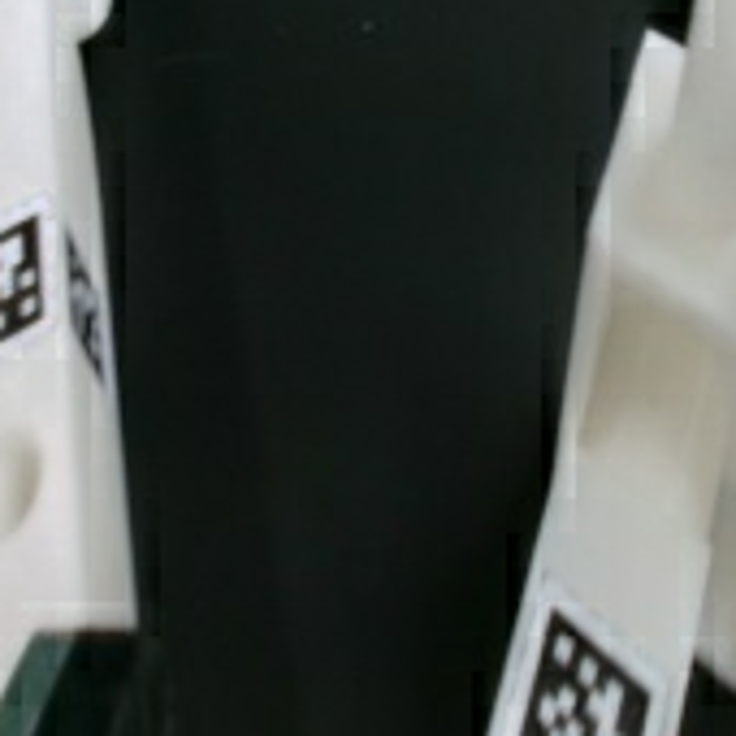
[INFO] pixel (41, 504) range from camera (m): 0.153
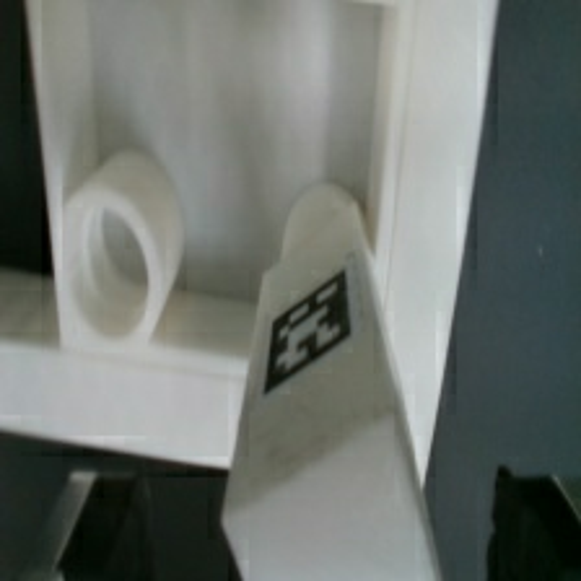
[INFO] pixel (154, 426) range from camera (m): 0.146
